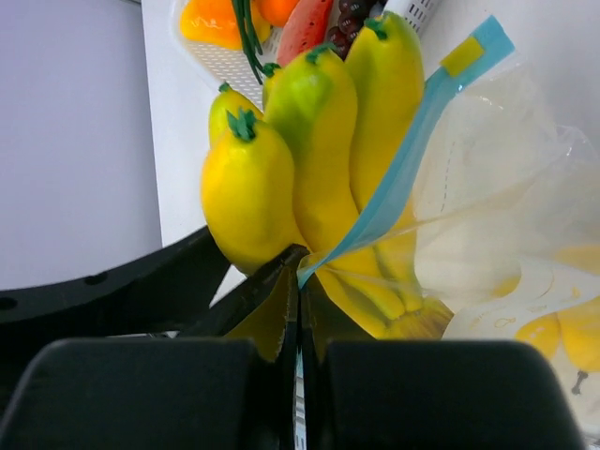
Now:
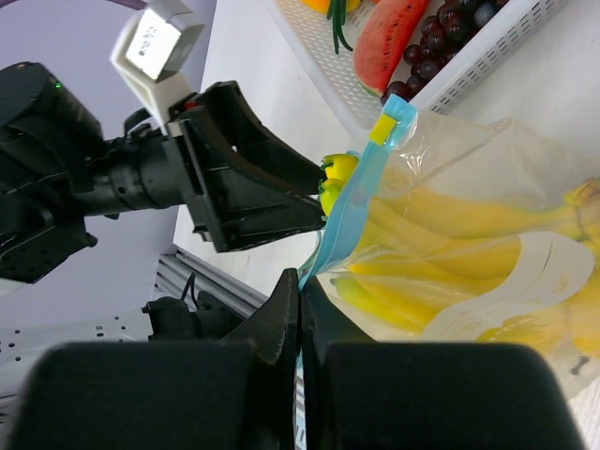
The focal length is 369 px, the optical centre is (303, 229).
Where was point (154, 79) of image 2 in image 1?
moved
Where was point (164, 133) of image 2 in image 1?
moved
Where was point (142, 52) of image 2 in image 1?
moved
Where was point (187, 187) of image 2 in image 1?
moved
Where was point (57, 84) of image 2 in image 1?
moved
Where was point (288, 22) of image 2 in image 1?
[206, 68]
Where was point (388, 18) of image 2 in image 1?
[296, 39]
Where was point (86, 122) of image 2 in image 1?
moved
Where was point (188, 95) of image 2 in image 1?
moved
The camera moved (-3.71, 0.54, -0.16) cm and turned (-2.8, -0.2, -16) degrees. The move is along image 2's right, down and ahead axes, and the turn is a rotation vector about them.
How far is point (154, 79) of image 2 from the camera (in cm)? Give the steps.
Same point in image 1: it moved, so can't triangulate
Depth ≈ 21.3 cm
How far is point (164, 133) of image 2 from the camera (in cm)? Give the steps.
Same point in image 1: it moved, so can't triangulate
Depth ≈ 22.7 cm
